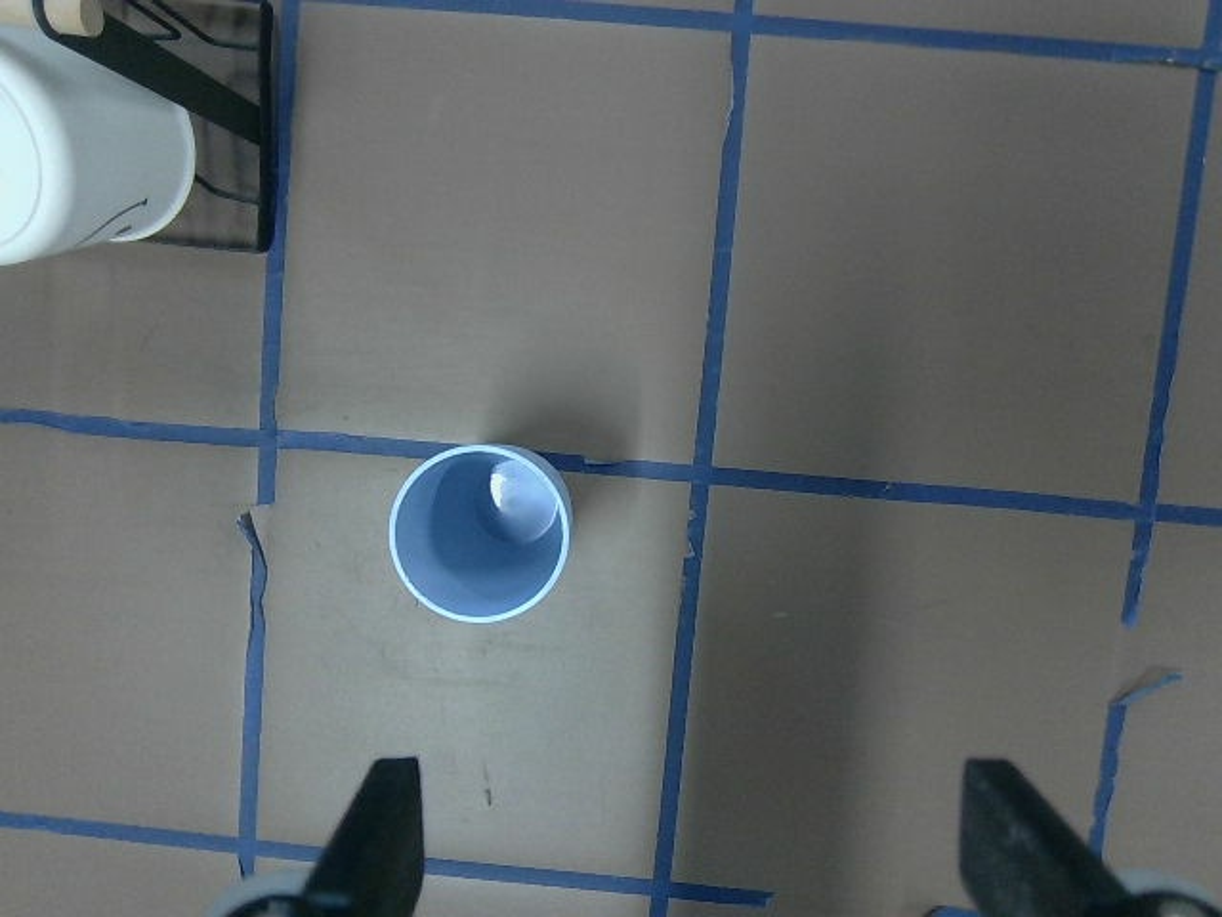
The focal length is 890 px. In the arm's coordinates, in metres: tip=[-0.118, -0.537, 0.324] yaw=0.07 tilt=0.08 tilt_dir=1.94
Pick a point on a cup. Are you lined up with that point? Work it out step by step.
Cup: pixel (482, 516)
Spot straight below the gripper: (658, 544)
Offset right in the picture ≈ -0.096 m
Offset up in the picture ≈ 0.018 m
Picture right, in the arm's axes = (cos(yaw), sin(yaw)) = (cos(0.07), sin(0.07)) = (0.998, 0.070)
Picture up, in the arm's axes = (-sin(yaw), cos(yaw)) = (-0.070, 0.998)
Move = offset right × picture right + offset up × picture up = -0.096 × (0.998, 0.070) + 0.018 × (-0.070, 0.998) = (-0.097, 0.011) m
Goal = tip + move = (-0.118, -0.537) + (-0.097, 0.011) = (-0.215, -0.526) m
Distance to move = √((-0.097)² + 0.011²) = 0.098 m
Lined up (within 0.02 m)? 0.098 ≥ 0.02, so no
